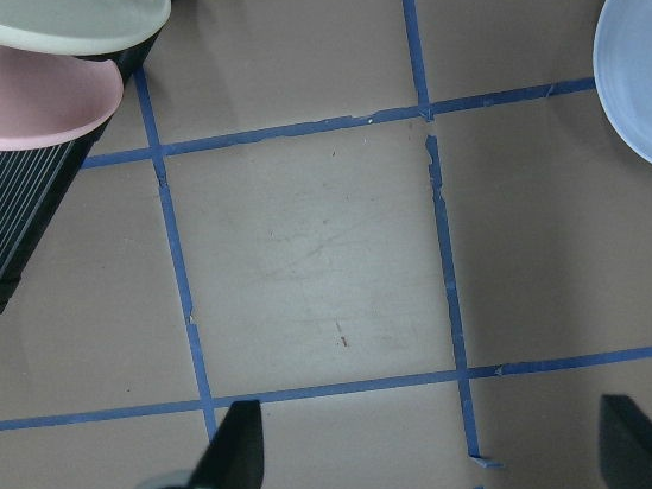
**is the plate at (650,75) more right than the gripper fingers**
Yes.

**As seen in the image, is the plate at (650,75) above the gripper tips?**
Yes.

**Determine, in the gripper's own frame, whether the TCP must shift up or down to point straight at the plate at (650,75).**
Up.

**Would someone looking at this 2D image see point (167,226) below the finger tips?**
No.

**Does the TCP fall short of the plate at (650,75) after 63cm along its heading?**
No.

